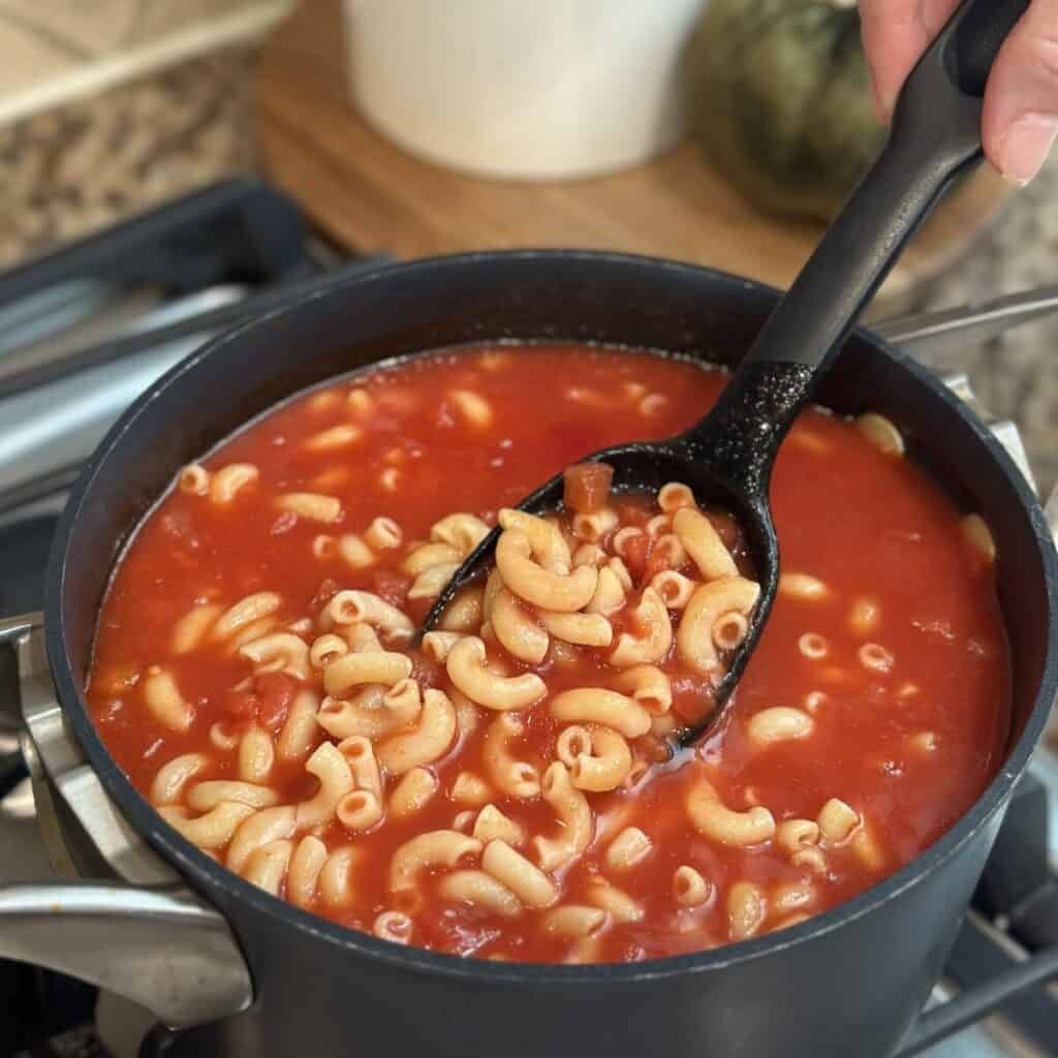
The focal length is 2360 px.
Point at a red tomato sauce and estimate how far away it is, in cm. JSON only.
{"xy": [481, 473], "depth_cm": 61.1}
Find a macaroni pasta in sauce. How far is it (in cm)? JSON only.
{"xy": [545, 663], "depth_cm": 55.2}
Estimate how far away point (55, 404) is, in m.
0.71
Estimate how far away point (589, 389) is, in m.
0.64
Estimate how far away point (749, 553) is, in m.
0.57
